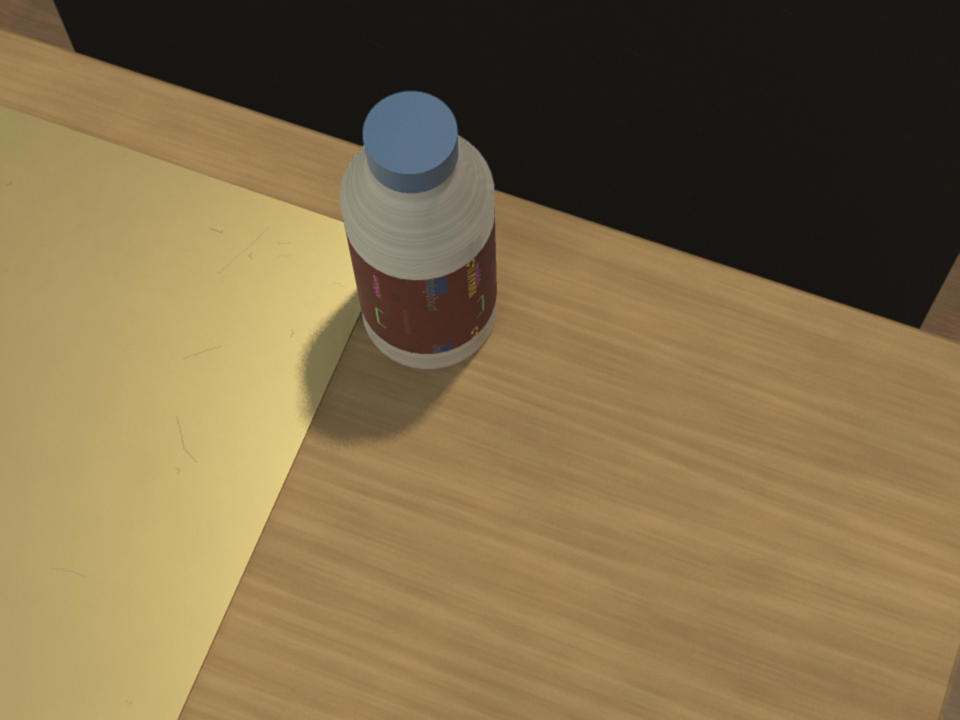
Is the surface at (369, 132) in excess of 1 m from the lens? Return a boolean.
false
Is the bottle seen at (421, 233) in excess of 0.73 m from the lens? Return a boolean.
false
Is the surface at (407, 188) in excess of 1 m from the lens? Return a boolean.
false
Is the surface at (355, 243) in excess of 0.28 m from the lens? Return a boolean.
true
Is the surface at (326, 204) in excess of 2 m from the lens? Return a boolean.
false
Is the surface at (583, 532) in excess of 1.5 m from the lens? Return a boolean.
false
